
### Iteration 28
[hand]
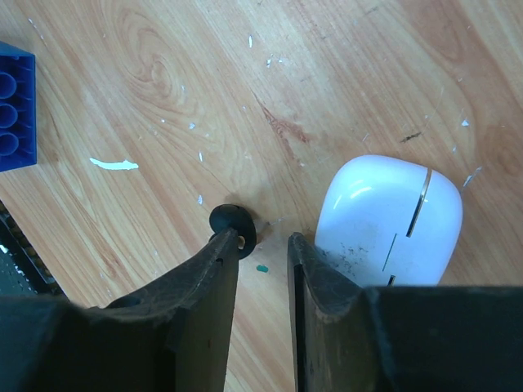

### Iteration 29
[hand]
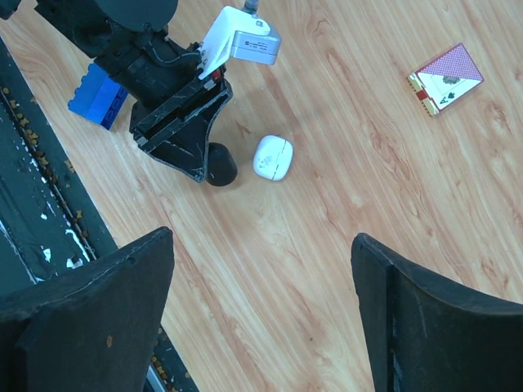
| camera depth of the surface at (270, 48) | 29.6 centimetres. |
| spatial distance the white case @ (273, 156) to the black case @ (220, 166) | 7.4 centimetres. |
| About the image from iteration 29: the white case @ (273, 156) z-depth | 43.3 centimetres. |
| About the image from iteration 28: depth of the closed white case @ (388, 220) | 11.0 centimetres. |
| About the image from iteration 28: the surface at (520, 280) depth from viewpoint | 11.9 centimetres. |
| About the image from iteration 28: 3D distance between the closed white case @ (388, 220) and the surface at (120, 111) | 13.6 centimetres. |
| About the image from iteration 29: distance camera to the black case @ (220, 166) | 39.1 centimetres. |
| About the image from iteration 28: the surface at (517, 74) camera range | 10.2 centimetres. |
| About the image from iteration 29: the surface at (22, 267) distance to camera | 41.0 centimetres. |
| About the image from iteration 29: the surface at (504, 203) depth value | 49.8 centimetres. |
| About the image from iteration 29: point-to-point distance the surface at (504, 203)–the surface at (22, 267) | 64.2 centimetres. |
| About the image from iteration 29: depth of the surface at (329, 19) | 47.4 centimetres. |
